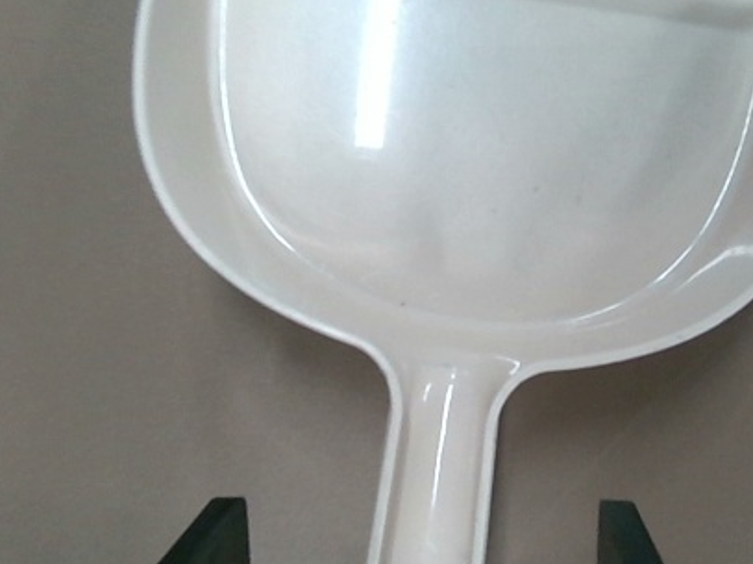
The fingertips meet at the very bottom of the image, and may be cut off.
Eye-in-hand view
| TCP correction for the beige dustpan near 480,128 (mm) | right by 15; up by 110 |
| gripper advance to level with the beige dustpan near 480,128 (mm) | 114 |
